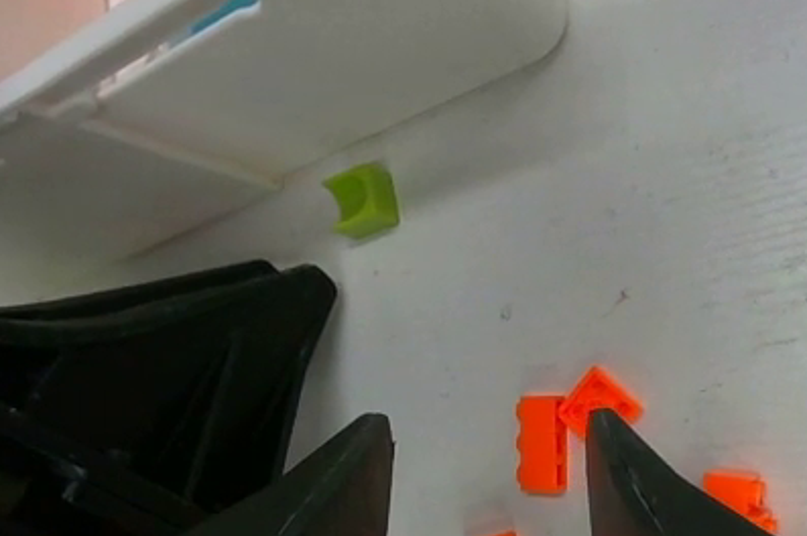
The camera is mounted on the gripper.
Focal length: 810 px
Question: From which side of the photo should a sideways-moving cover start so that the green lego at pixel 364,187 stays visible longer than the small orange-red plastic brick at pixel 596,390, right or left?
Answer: right

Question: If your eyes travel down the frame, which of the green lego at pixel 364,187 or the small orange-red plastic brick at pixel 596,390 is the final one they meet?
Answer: the small orange-red plastic brick

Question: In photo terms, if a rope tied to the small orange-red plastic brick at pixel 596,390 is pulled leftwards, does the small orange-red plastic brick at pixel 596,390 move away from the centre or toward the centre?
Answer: toward the centre

